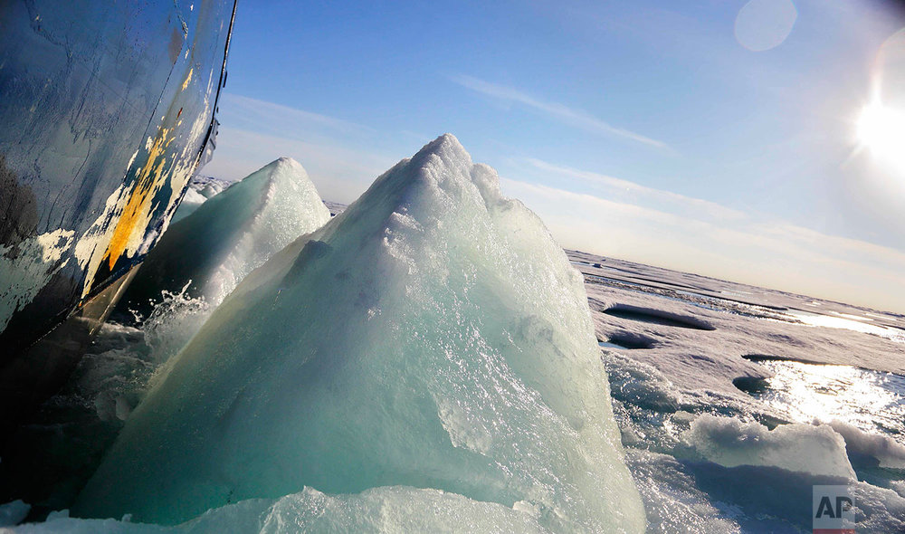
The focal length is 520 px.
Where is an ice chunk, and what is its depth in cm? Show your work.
Location: (230, 235)
Opposite edges: (125, 304), (311, 183)
Size in the image = sqrt((311 - 125)^2 + (304 - 183)^2) = 222 px
Real size: about 190.0 cm
Distance from the camera = focal length * real size / size in the image = 520 * 190.0 / 222 = 445.0 cm
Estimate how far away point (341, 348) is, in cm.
213.0
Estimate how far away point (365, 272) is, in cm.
232.5
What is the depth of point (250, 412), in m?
2.046
